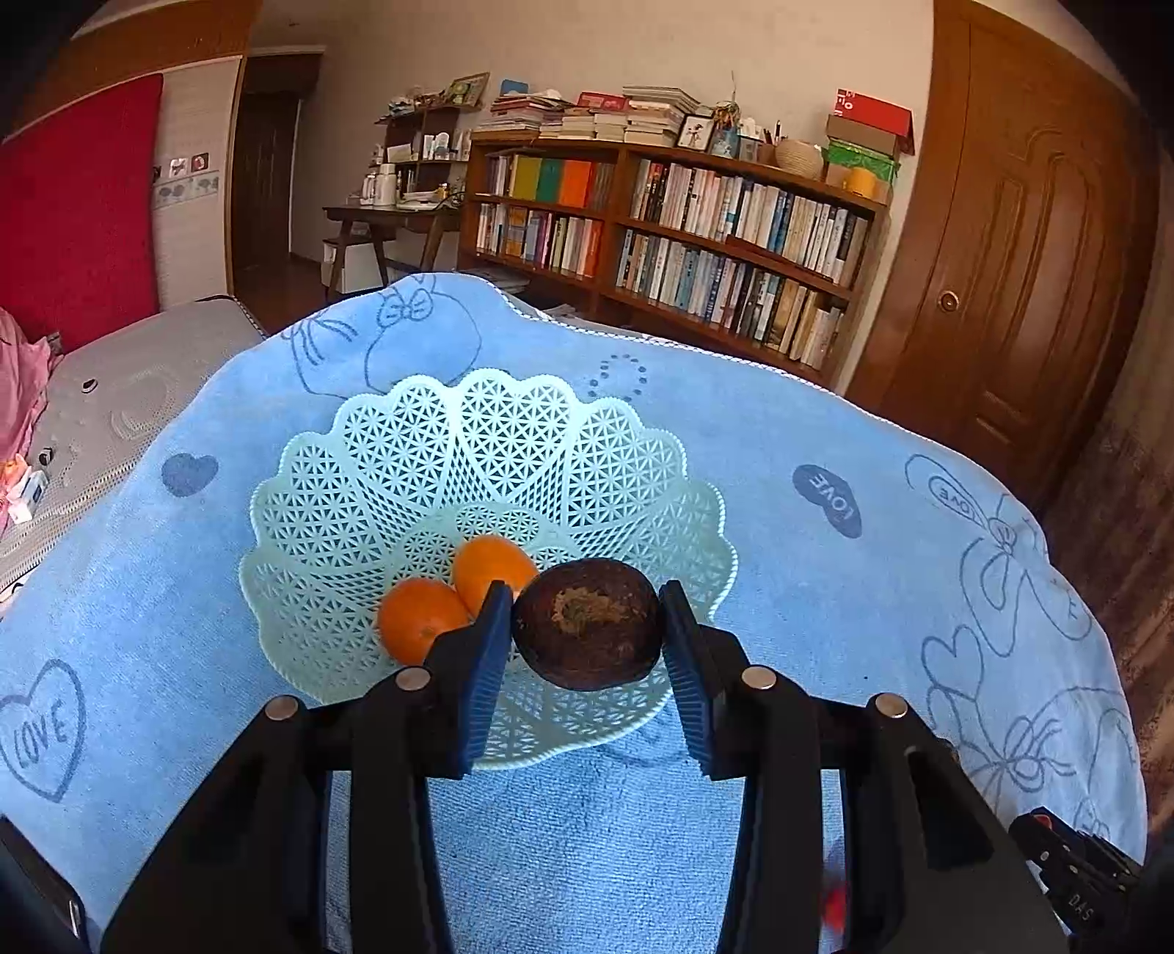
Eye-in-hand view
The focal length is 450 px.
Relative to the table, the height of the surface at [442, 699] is 4.2 inches.
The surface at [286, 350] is 2.0 inches above the table.
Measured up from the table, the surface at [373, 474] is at 0.7 inches.
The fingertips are 2.9 inches off the table.
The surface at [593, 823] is 0.0 inches above the table.
